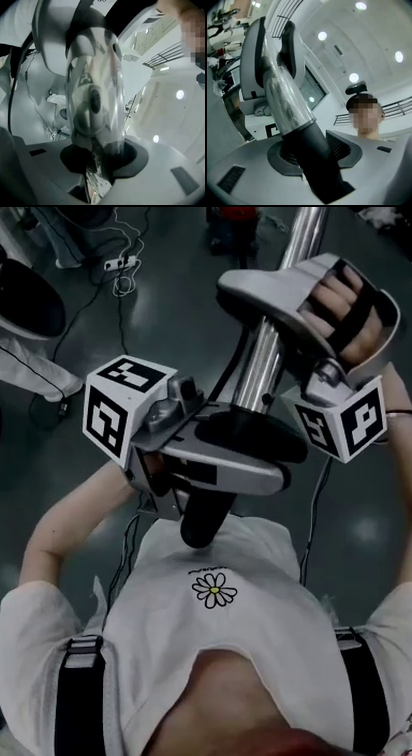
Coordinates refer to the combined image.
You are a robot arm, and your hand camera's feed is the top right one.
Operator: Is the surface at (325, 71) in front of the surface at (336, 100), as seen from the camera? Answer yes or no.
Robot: yes
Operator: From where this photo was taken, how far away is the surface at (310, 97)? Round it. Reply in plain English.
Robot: Looking through the camera, the surface at (310, 97) is about 3.5 m away.
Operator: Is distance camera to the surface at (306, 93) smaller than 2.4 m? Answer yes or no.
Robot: no
